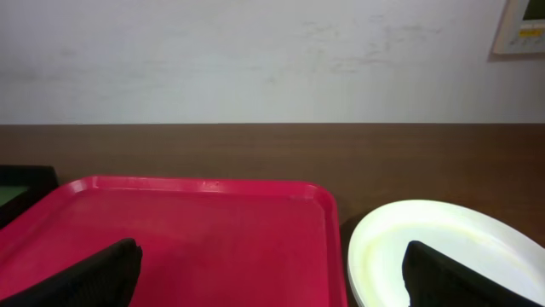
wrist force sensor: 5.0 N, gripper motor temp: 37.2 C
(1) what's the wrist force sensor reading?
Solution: The wrist force sensor reads 5.0 N.
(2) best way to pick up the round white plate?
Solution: pinch it gently by the rim
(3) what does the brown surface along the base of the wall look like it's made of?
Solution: wood or wood-look laminate
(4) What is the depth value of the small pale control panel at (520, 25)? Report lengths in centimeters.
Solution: About 47.2 centimetres
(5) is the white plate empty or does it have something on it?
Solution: looks empty
